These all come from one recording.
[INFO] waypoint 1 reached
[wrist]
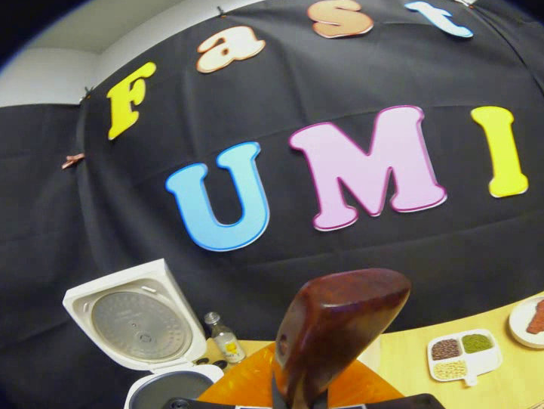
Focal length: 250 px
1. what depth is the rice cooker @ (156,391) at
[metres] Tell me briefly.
I'd estimate 0.304 m.
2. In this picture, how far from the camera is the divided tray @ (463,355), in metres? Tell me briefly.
That's 0.279 m.
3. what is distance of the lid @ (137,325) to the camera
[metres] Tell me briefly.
About 0.339 m.
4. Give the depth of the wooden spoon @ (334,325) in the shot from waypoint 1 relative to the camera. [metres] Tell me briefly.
The camera is 0.056 m from the wooden spoon @ (334,325) in the shot from waypoint 1.
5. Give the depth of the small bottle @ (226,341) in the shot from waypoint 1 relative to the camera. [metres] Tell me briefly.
Close to 0.512 m.
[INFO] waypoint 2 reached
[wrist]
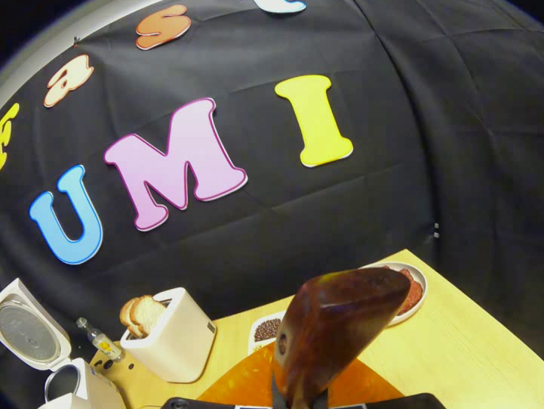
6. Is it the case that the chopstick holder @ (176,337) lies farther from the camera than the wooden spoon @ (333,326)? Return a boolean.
true
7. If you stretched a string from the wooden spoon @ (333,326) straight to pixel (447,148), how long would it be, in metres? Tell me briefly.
Around 0.789 m.
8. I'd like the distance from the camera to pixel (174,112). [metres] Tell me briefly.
It's about 0.586 m away.
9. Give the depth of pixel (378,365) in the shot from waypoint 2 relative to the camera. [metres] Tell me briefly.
Approximately 0.270 m.
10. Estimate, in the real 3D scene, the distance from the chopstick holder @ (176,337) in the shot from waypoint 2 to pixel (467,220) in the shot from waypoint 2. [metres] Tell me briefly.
~0.883 m
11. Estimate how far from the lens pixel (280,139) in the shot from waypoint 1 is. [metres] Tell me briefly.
I'd estimate 0.610 m.
